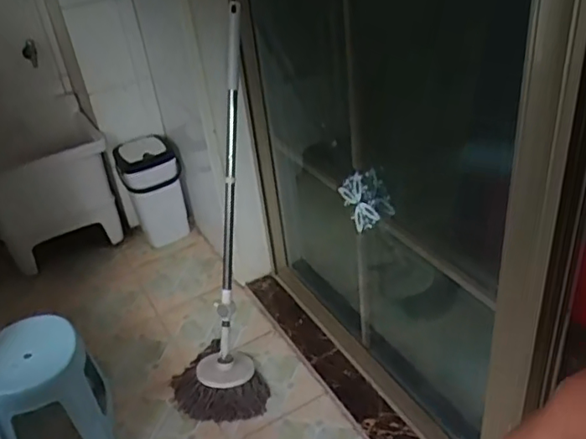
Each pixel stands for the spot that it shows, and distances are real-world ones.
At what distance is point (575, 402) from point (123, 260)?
6.392 feet

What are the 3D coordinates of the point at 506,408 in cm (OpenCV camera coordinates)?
(44.2, 39.1, 119.8)

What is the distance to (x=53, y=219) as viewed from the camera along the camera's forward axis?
2056mm

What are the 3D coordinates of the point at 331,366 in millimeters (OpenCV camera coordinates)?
(108, 410, 1620)

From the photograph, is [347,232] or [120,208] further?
[120,208]

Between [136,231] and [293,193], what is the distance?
0.718 meters

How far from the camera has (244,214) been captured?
1.850m

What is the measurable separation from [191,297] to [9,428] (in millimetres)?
733

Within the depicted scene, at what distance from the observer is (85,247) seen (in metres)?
2.148

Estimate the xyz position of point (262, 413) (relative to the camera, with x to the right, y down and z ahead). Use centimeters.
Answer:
(-8.0, 51.7, 155.3)

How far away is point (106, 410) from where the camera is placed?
1.479 m

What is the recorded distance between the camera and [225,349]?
161.5 cm

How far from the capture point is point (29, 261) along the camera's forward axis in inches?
81.24

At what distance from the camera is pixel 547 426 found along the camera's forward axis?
1.538ft

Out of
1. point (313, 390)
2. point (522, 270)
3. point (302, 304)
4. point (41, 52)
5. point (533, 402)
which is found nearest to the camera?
point (522, 270)

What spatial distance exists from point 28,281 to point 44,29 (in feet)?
2.941

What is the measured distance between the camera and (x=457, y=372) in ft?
4.661

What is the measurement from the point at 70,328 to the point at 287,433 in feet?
1.959

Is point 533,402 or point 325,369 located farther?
point 325,369

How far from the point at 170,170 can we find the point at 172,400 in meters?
0.783

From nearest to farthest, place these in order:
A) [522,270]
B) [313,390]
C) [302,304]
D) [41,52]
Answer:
[522,270] → [313,390] → [302,304] → [41,52]

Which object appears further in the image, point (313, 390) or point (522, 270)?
point (313, 390)

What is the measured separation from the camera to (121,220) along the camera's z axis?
2150 millimetres
